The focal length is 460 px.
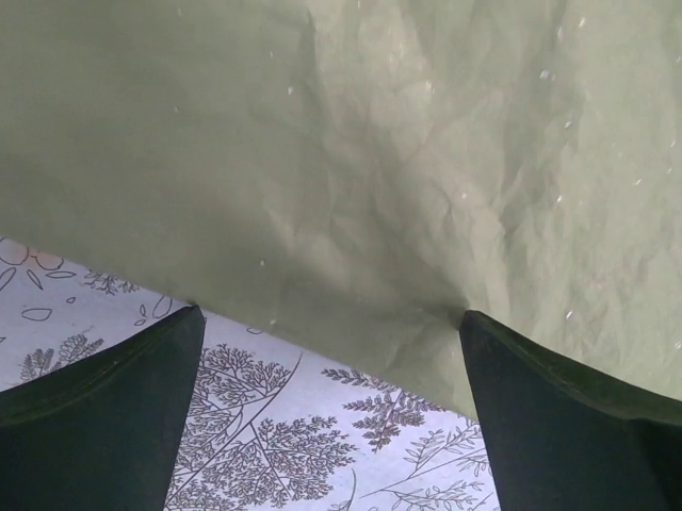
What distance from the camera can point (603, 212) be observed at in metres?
0.155

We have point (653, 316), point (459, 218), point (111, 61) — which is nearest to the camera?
point (111, 61)

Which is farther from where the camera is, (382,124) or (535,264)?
(535,264)

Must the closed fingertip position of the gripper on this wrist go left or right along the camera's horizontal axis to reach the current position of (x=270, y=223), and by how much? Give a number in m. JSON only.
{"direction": "left", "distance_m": 0.020}

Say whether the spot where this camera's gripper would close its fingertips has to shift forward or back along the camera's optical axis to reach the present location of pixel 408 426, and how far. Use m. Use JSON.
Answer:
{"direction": "forward", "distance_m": 0.045}

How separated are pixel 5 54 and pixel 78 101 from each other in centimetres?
1.8

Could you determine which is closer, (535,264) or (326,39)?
(326,39)

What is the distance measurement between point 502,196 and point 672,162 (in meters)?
0.059

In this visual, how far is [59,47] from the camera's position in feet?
0.365

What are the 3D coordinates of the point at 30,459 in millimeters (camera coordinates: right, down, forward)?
(-45, 29, 65)

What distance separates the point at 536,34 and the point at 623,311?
0.111 m

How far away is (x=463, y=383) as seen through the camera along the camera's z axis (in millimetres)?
186

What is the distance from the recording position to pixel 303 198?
0.139 meters

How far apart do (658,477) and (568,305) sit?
12.1cm

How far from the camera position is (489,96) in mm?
133

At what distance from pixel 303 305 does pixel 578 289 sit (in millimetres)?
101

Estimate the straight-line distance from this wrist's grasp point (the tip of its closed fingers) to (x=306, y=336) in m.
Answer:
0.020

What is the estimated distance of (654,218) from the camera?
16.0 cm

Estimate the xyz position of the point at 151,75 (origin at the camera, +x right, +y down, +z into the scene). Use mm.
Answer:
(-48, -46, 117)

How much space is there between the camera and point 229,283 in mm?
149

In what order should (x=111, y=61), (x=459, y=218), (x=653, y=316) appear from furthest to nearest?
1. (x=653, y=316)
2. (x=459, y=218)
3. (x=111, y=61)

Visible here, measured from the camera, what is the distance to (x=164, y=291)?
0.482 feet

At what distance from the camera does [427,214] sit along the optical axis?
0.478 feet

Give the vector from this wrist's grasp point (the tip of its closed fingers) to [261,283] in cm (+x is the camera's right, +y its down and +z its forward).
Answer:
(-2.4, -1.1, 0.2)

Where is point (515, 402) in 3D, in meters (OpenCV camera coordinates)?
(0.040, 0.034, 0.105)

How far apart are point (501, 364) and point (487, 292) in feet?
0.175
